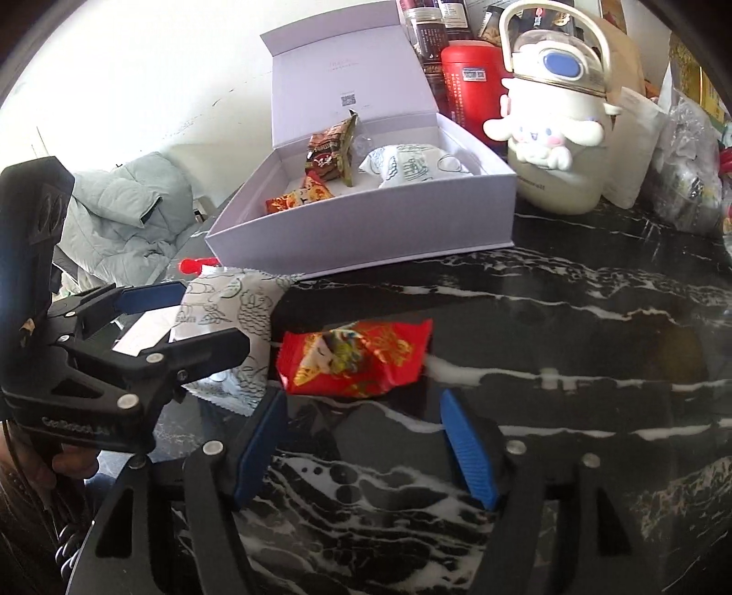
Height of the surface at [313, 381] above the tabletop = 2.3 centimetres
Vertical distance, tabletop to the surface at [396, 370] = 1.6 centimetres
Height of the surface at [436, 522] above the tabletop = 0.0 centimetres
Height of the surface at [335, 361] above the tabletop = 2.6 centimetres
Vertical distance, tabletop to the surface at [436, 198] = 4.6 centimetres
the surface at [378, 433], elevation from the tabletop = 0.0 centimetres
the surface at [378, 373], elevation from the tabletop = 1.7 centimetres
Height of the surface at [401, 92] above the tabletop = 8.8 centimetres
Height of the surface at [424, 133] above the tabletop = 3.2 centimetres
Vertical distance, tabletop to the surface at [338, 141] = 5.4 centimetres
